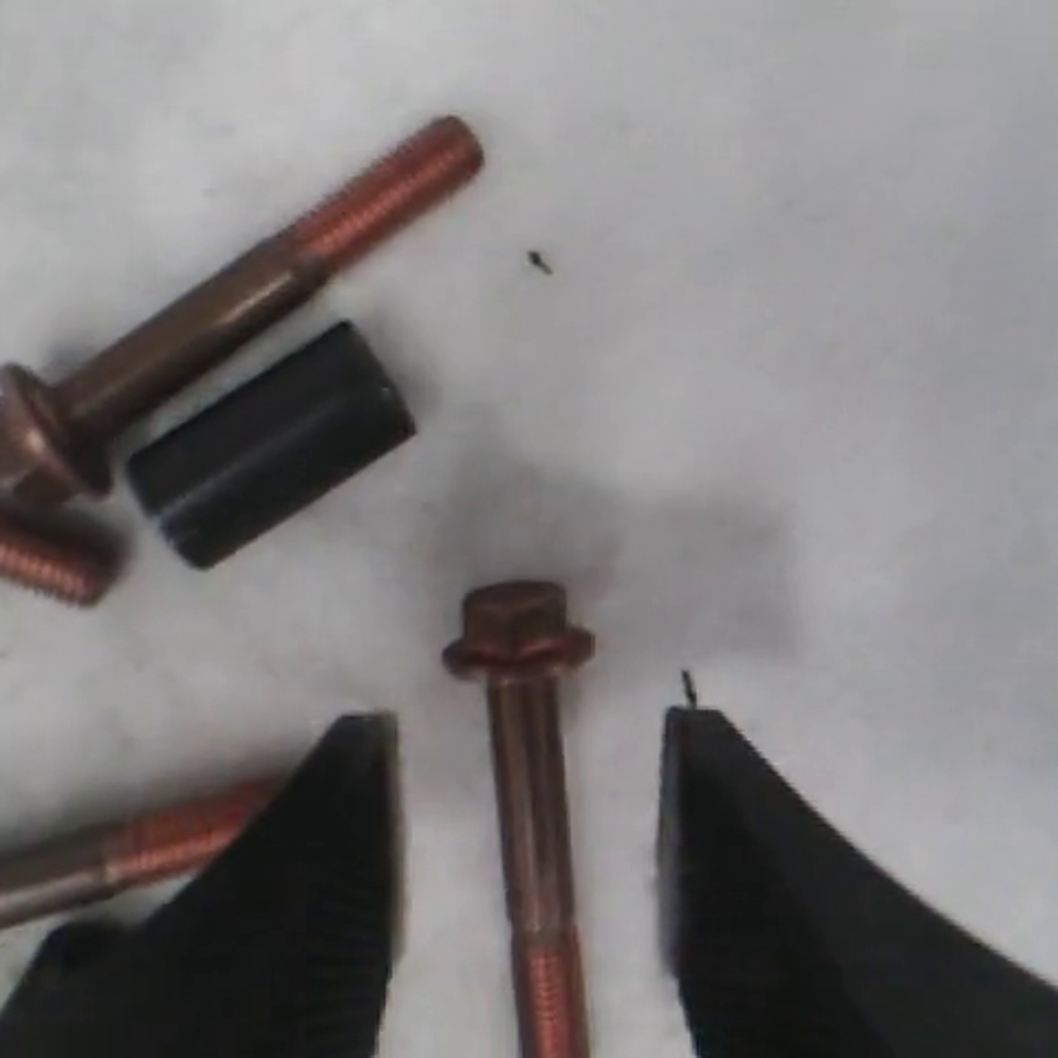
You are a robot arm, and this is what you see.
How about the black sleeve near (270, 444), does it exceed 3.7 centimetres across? No
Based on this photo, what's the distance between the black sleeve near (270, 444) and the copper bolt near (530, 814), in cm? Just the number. 5.9
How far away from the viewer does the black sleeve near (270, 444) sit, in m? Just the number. 0.133
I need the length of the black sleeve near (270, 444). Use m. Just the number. 0.033
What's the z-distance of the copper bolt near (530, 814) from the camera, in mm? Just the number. 144
